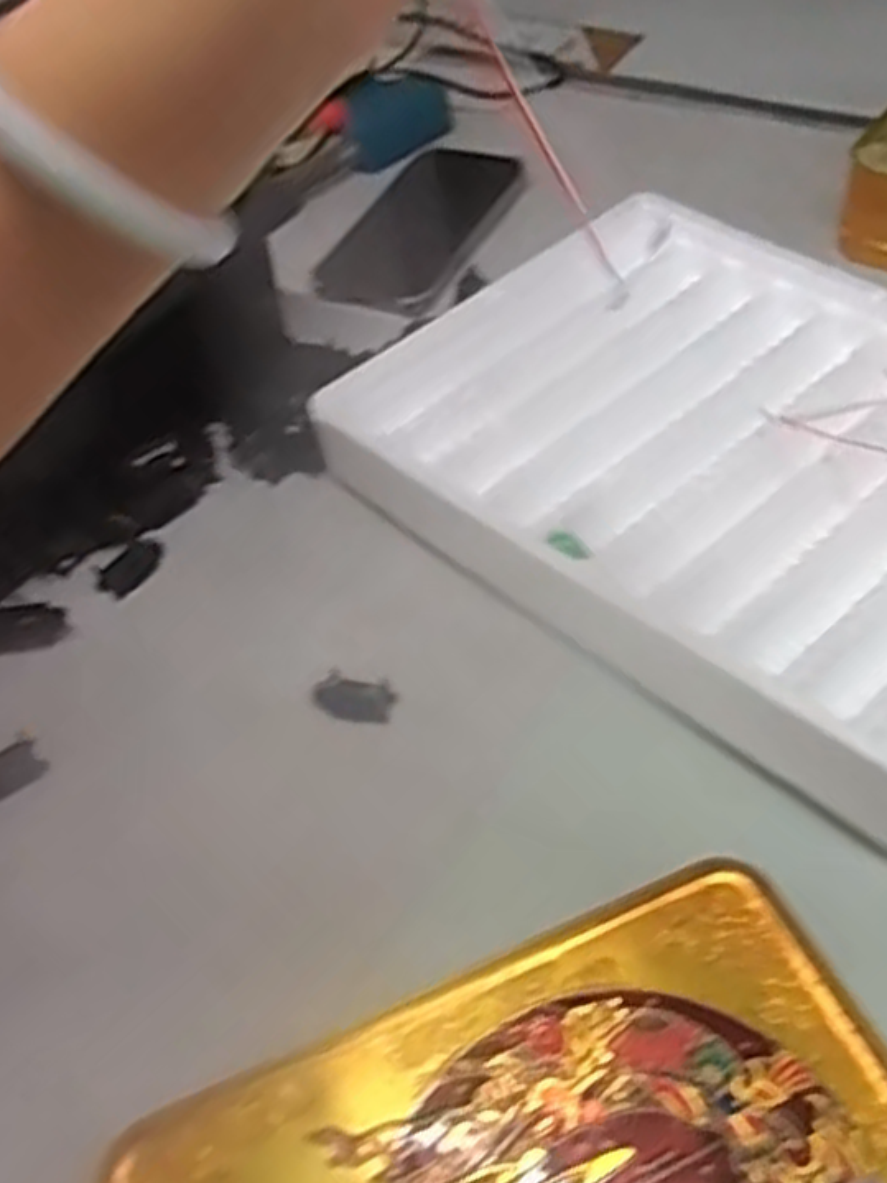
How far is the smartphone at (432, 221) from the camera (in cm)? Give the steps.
Edges: (489, 154), (353, 305)
True span across the view ≈ 12.7 cm
Span in the image = √((489 − 353)² + (305 − 154)²) = 203 px
Focal length ≈ 1120 px
Depth = focal length × true span / span in the image = 1120 × 12.7 / 203 = 70.1 cm
